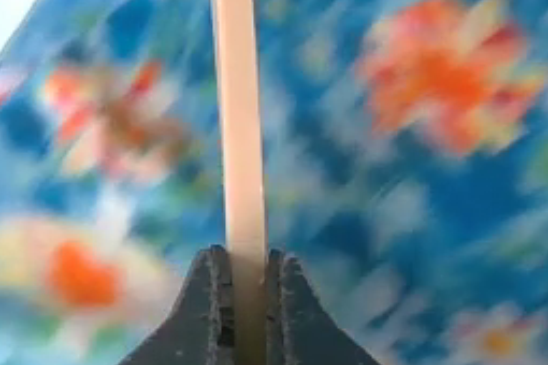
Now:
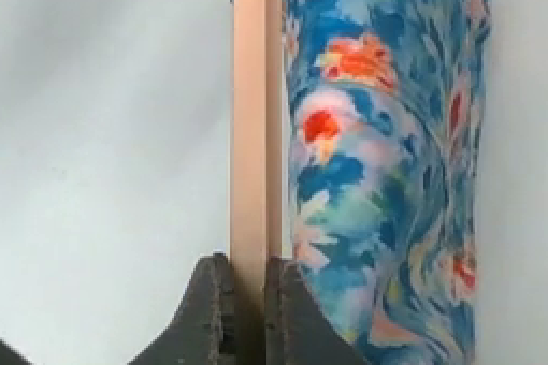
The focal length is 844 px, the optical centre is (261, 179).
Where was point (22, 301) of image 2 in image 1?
hidden
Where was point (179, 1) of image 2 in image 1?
out of view
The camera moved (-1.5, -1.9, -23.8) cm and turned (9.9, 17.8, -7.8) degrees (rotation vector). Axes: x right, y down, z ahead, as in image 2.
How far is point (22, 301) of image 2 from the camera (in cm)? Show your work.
In image 1: hidden, so can't triangulate
Estimated depth ≈ 48.1 cm
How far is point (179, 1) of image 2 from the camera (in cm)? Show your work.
In image 1: out of view, so can't triangulate
Estimated depth ≈ 54.1 cm
